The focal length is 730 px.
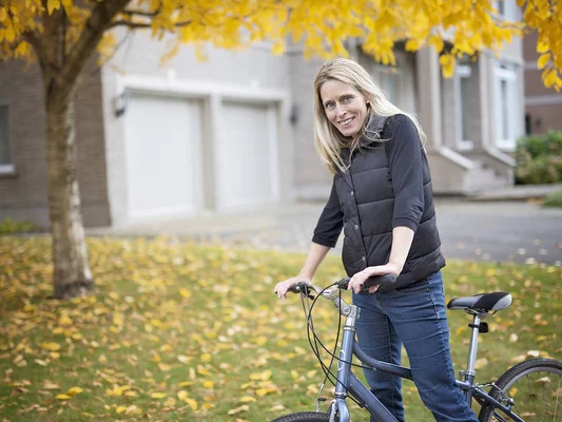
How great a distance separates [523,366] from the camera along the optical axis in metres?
3.34

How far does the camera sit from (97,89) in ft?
45.0

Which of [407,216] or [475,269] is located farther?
[475,269]

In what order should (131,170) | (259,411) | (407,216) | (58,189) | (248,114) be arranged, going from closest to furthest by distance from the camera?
1. (407,216)
2. (259,411)
3. (58,189)
4. (131,170)
5. (248,114)

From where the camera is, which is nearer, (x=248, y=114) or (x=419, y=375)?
(x=419, y=375)

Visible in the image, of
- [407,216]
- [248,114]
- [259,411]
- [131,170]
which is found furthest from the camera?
[248,114]

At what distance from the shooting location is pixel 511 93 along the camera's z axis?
2376 centimetres

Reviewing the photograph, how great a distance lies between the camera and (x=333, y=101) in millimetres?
3033

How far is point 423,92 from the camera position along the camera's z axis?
61.0 ft

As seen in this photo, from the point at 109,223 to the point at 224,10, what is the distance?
711 centimetres

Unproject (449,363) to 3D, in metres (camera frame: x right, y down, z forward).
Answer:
(0.69, 0.62, 2.96)

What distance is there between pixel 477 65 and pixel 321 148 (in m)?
19.3

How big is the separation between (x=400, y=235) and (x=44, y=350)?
428cm

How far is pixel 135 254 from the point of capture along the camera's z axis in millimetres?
9950

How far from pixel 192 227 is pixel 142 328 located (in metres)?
6.99

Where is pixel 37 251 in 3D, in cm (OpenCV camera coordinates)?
(-352, 59, 1048)

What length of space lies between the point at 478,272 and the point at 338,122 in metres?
5.64

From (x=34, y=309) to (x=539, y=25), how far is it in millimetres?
5319

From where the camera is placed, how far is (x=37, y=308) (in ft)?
24.0

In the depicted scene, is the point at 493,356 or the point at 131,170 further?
the point at 131,170

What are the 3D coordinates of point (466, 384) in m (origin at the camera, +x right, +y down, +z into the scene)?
(0.79, 0.74, 3.12)

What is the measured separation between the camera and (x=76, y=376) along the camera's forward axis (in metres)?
5.52

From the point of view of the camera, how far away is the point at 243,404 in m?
4.95
